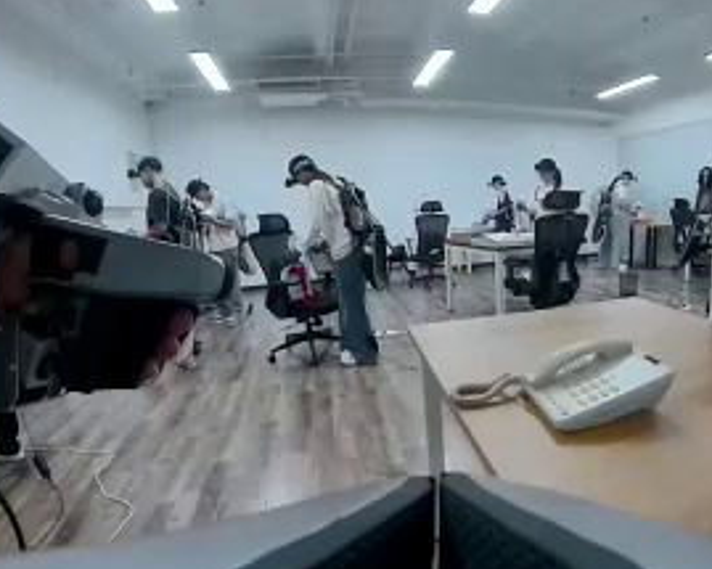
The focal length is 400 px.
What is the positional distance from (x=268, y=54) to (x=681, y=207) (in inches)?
242.58

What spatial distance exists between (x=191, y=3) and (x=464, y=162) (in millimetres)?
4089

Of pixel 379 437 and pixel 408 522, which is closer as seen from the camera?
pixel 408 522

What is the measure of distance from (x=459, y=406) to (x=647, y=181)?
6.43 metres

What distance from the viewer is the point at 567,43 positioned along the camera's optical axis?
4.54m

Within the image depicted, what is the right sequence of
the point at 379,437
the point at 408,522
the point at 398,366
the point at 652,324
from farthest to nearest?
1. the point at 398,366
2. the point at 379,437
3. the point at 652,324
4. the point at 408,522

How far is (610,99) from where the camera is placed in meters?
5.38

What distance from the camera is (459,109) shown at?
5618 mm

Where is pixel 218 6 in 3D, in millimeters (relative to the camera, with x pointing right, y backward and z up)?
(-1558, -3727, 2887)

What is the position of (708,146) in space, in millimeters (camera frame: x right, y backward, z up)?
(4803, -4045, 1951)

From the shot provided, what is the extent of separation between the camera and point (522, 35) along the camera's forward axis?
14.668ft

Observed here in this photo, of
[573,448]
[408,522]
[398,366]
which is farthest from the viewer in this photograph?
[398,366]

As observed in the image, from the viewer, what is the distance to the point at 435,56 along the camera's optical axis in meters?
4.14

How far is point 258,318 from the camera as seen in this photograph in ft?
14.73

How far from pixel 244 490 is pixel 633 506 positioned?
1.63m

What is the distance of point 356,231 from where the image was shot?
272.1cm

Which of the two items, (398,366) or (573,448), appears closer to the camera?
(573,448)

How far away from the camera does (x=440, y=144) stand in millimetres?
5666

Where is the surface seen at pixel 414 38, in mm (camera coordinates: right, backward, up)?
(665, -4722, 3247)

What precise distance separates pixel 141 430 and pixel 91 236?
8.160 ft

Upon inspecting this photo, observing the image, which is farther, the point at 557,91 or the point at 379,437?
the point at 557,91

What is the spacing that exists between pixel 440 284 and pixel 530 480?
512.2 centimetres

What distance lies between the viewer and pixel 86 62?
154.50 inches
